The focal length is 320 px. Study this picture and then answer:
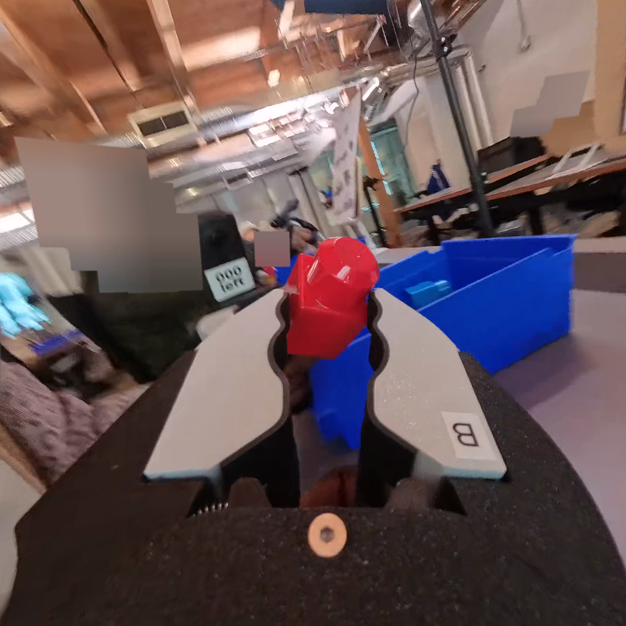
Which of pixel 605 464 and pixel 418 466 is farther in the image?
pixel 605 464

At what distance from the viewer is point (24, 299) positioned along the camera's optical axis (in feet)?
14.039

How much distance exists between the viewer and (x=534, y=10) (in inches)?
153.37

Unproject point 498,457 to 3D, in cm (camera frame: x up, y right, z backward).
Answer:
(-3.0, 3.9, -6.3)

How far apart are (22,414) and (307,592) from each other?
360 millimetres

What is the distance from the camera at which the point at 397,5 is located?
425.0cm

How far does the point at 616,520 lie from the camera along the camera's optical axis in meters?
0.161

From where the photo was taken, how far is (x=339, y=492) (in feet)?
0.783

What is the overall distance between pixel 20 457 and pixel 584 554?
36.1cm

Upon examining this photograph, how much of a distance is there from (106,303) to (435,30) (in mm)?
1098

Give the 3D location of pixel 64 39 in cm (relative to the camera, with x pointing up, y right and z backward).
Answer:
(267.9, -241.6, -333.5)

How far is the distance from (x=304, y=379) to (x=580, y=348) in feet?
0.879

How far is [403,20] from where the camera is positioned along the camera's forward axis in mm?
4470

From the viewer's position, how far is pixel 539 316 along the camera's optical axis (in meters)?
0.302

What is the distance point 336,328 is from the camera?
13.4 cm

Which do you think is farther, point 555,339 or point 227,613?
point 555,339

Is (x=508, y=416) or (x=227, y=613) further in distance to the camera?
(x=508, y=416)
